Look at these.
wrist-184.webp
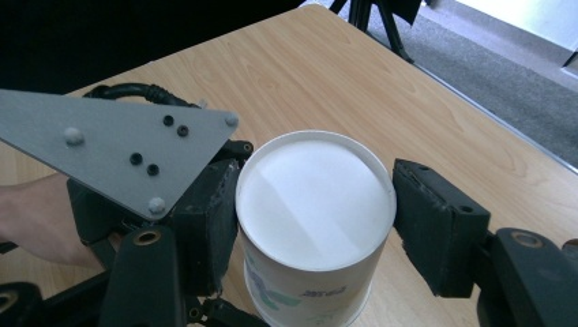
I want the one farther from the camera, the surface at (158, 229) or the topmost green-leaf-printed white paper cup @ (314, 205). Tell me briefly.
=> The topmost green-leaf-printed white paper cup @ (314, 205) is further away.
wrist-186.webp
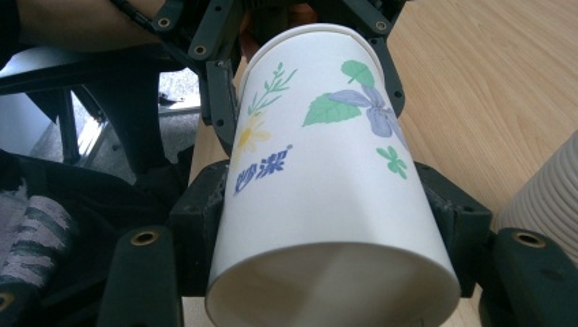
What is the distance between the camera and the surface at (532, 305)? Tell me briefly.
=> The camera is 0.047 metres from the surface at (532, 305).
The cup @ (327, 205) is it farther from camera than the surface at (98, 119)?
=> No
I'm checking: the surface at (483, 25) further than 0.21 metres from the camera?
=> Yes
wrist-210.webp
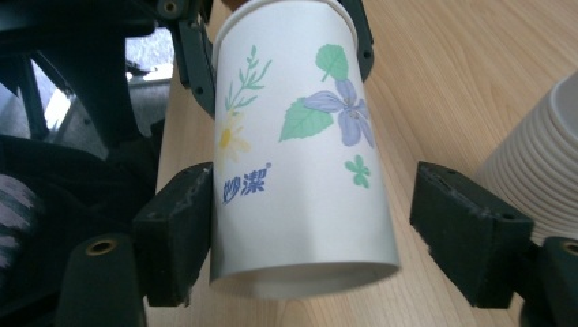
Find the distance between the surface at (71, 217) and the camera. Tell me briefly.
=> Somewhere near 0.275 metres.
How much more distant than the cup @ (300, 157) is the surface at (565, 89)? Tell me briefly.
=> That's about 0.072 metres.
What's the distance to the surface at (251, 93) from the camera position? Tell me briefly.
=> I'd estimate 0.086 metres.
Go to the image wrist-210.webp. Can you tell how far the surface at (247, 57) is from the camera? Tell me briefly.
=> The camera is 0.110 metres from the surface at (247, 57).
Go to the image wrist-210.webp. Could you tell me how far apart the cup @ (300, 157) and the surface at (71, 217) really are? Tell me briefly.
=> approx 0.291 metres
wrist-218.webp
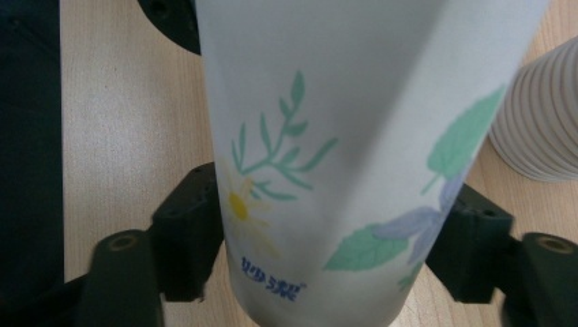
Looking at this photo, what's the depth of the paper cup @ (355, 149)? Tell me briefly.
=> The depth is 0.048 metres.
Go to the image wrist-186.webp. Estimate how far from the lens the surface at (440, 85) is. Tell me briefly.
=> Approximately 0.343 metres.
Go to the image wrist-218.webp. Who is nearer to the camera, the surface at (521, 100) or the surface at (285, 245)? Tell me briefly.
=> The surface at (285, 245) sits closer.
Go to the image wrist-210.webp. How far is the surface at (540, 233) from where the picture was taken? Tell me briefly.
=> 0.181 metres or so.
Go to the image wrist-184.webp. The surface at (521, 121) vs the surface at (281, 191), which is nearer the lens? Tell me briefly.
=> The surface at (281, 191) is closest.
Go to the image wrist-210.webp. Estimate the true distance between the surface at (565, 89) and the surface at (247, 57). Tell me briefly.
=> 0.160 metres
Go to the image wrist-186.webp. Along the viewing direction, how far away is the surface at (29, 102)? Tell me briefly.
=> Looks like 1.182 metres.
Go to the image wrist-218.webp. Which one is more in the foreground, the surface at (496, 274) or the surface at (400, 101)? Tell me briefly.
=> It looks like the surface at (400, 101) is nearer.
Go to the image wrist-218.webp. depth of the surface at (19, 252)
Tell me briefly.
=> Around 0.199 metres.
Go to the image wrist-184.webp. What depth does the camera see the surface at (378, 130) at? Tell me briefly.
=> Roughly 0.374 metres from the viewpoint.
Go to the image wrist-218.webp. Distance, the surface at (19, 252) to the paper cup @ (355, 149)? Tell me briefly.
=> Just about 0.252 metres.
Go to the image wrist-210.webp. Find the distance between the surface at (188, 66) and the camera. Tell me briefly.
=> 0.122 metres from the camera.
